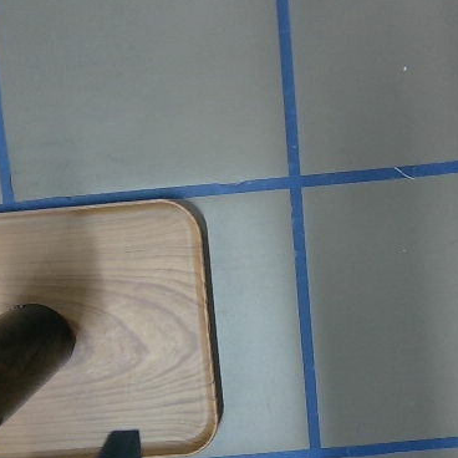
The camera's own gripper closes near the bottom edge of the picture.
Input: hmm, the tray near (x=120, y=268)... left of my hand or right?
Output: left
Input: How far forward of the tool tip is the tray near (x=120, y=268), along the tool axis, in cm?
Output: 33.3
